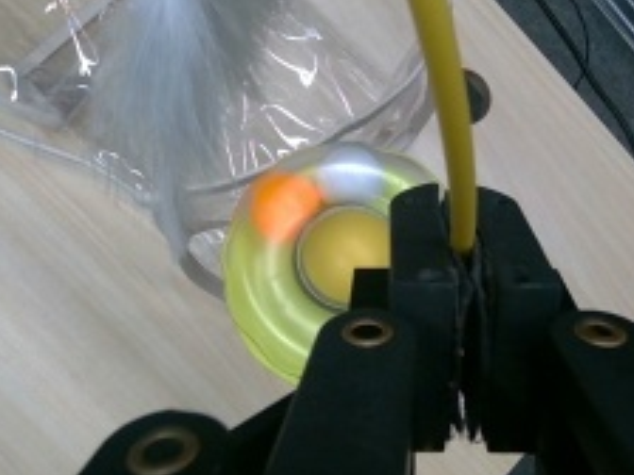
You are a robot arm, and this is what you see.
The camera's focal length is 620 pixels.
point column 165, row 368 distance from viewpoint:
0.476 metres
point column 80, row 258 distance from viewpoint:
0.473 metres
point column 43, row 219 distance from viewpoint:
0.472 metres
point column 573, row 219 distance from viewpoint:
0.516 metres
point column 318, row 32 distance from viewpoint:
0.499 metres
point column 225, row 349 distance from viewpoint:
0.481 metres
